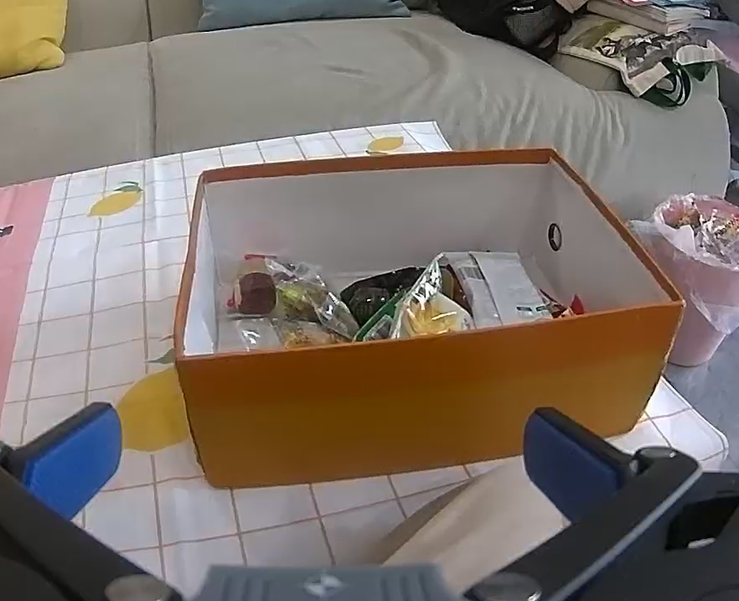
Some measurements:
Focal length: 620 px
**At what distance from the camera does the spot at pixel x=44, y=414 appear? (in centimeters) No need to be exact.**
Looks like 41 cm.

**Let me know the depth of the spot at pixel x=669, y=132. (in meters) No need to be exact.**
It's 0.99 m away.

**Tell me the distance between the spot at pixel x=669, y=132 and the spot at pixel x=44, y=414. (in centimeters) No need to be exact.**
That's roughly 104 cm.

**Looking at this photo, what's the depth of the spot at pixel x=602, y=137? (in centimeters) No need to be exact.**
96 cm or so.

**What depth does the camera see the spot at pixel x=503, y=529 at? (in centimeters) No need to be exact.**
Its depth is about 27 cm.

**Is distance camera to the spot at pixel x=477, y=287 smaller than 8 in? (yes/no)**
No.

